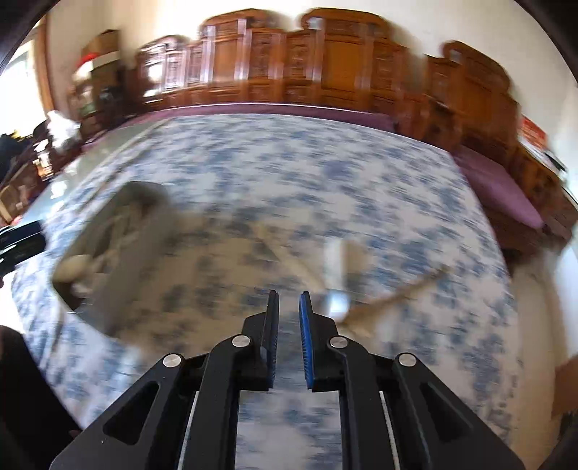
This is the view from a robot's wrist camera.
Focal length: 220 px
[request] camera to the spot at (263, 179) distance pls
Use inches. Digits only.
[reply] 13.8
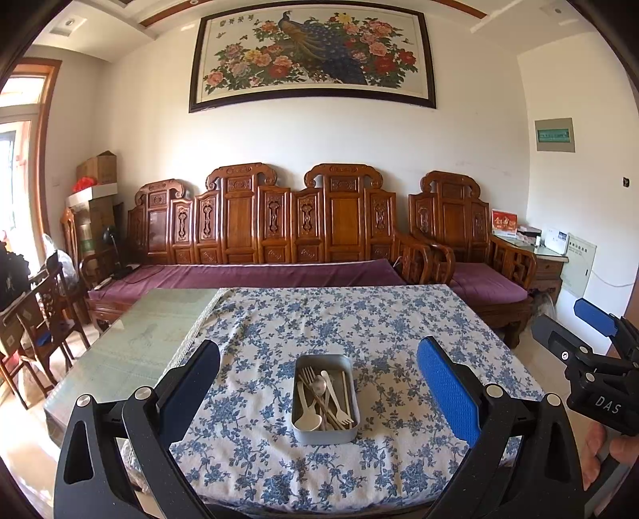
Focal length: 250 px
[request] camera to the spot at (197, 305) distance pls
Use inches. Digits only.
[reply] 33.2
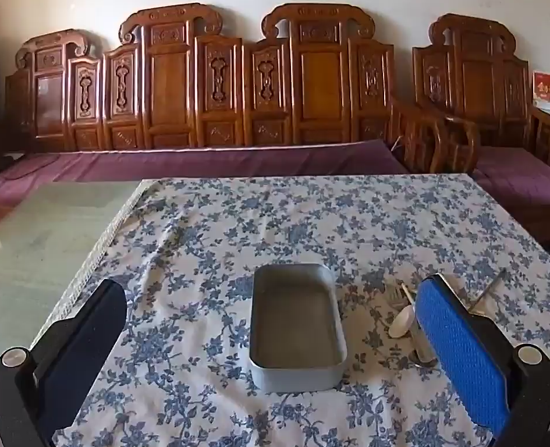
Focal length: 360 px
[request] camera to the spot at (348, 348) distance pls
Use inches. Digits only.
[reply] 19.2
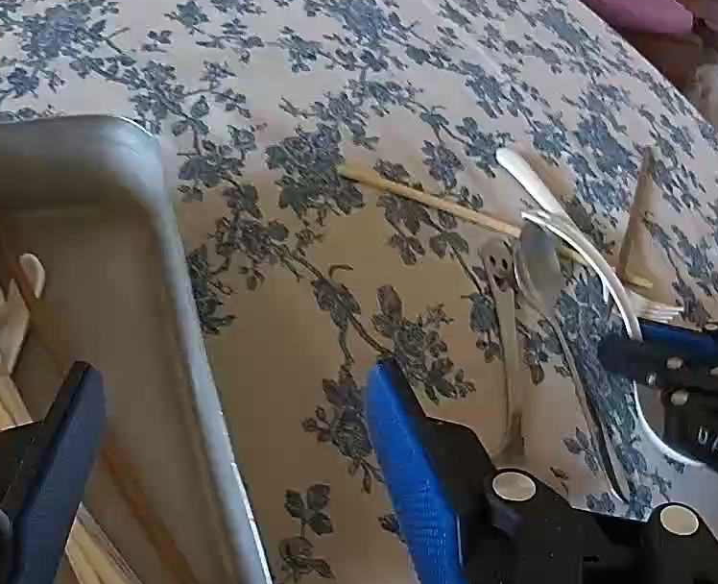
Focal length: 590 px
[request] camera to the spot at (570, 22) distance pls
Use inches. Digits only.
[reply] 21.2
